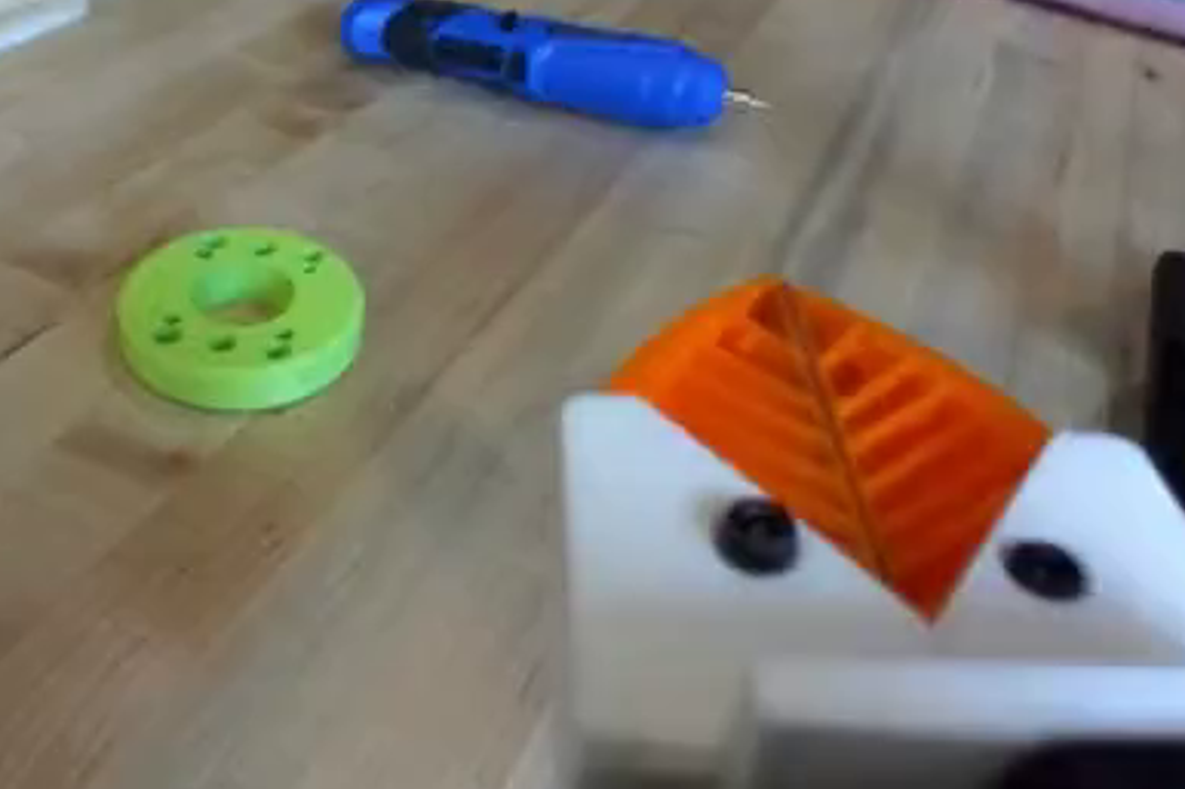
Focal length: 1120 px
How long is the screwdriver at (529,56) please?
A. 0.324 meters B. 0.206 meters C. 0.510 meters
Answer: B.
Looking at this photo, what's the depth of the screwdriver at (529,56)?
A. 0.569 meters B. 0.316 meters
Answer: A.
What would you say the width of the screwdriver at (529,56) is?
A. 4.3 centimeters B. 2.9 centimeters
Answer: A.
